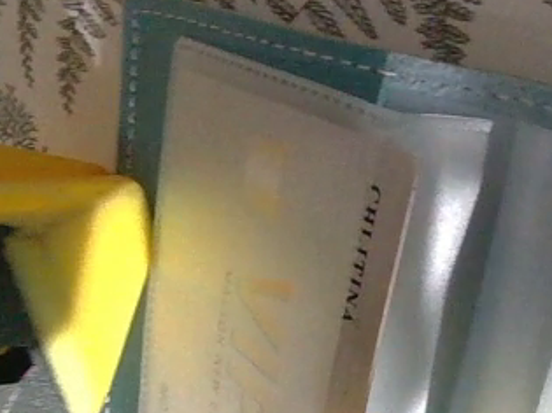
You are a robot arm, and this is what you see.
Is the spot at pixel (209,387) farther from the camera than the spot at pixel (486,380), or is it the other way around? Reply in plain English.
My answer is the spot at pixel (209,387).

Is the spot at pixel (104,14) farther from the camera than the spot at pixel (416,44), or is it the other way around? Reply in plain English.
My answer is the spot at pixel (104,14).

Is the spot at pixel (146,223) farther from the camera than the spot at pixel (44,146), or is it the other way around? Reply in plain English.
My answer is the spot at pixel (44,146).

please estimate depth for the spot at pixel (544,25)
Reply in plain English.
Depth: 87 millimeters.

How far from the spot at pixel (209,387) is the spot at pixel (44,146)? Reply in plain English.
~64 millimeters

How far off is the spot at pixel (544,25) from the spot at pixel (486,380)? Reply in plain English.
Approximately 48 millimeters.

